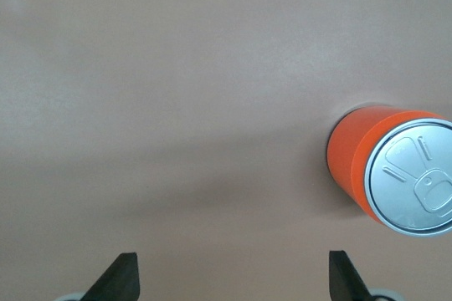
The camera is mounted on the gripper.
> Is 150mm more than the distance from the fingertips to the can?
no
